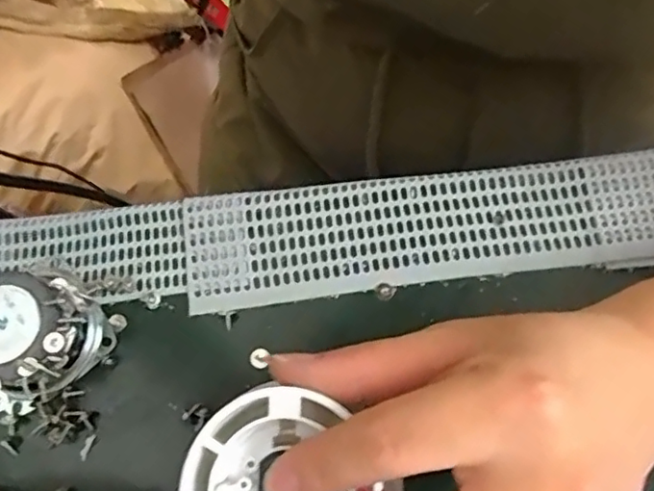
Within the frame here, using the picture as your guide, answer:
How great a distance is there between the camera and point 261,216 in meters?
0.269

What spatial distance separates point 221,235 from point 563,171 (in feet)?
0.523

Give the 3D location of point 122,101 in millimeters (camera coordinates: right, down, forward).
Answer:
(-309, -218, 891)

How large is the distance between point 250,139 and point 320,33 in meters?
0.106

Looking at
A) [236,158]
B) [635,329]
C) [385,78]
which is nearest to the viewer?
[635,329]

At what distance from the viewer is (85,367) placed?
25.4 cm

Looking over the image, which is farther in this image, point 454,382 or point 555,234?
point 555,234

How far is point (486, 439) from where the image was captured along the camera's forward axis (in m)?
0.137

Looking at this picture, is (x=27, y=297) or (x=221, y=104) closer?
(x=27, y=297)

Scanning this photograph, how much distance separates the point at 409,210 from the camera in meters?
0.268

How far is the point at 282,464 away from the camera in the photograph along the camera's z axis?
0.519 feet

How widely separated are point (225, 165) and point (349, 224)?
182mm

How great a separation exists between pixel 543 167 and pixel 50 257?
231 mm

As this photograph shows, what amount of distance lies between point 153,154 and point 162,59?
0.546 feet

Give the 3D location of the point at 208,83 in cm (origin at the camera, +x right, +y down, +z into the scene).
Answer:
(-21.8, -29.8, 107.7)

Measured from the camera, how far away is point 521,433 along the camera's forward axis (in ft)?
0.446

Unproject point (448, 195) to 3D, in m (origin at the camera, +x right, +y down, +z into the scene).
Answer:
(0.056, -0.023, 0.268)

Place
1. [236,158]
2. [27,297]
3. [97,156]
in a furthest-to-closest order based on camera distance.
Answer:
[97,156] > [236,158] > [27,297]

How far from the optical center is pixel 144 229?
27.2 cm

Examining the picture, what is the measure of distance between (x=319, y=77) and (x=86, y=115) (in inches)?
22.85

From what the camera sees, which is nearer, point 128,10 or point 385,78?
point 385,78

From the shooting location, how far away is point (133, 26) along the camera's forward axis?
35.27 inches

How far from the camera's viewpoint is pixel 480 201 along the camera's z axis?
267 mm
